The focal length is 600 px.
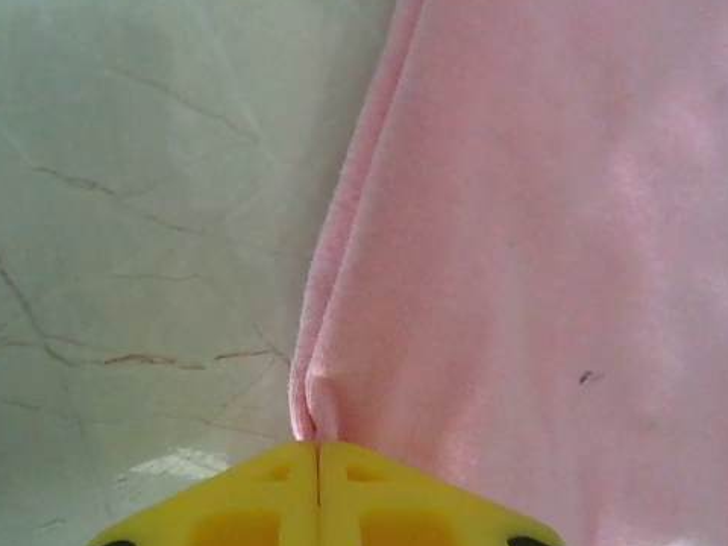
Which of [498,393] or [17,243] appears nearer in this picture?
[17,243]

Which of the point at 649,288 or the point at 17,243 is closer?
the point at 17,243

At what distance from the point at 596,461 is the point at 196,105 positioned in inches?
4.46

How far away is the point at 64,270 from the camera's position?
8.5 cm

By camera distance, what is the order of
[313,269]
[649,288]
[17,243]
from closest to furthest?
[17,243] → [313,269] → [649,288]

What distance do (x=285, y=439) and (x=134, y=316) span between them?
3.7 cm

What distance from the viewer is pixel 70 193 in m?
0.082

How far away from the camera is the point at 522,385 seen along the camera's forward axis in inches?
4.81

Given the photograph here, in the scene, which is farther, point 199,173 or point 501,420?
point 501,420

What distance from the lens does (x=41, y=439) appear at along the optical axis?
8.9 cm

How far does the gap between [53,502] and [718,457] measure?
151mm

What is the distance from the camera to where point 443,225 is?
4.15 inches

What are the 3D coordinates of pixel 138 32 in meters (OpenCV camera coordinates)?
(-0.032, -0.034, 0.081)

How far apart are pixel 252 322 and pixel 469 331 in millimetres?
40

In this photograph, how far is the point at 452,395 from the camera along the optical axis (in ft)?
0.375

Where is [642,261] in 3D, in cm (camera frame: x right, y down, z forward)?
(5.8, -0.2, 12.8)

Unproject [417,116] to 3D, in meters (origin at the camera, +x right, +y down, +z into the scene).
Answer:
(0.009, -0.026, 0.100)

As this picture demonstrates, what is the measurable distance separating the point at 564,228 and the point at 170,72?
7.8cm

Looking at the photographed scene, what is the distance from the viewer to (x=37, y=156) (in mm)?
79

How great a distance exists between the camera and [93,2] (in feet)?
0.254

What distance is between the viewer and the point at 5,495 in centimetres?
8.9

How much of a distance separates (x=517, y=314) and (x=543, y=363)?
0.014m

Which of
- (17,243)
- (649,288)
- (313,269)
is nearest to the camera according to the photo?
(17,243)
